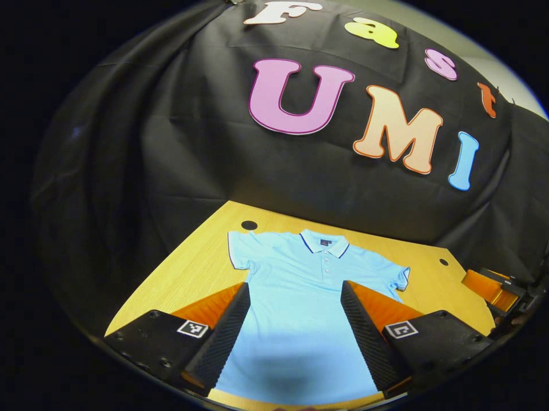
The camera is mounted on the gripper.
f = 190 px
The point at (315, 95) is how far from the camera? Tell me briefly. Looks like 0.432 meters.
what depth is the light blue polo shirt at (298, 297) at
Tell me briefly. 0.345 meters.
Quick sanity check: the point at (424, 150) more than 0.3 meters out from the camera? yes
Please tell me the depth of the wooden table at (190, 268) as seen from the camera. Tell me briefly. Estimated at 0.368 meters.
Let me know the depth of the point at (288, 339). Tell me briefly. About 0.242 meters from the camera.
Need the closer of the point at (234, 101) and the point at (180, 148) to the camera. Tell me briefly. The point at (234, 101) is closest.
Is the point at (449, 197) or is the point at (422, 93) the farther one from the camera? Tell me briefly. The point at (449, 197) is farther.
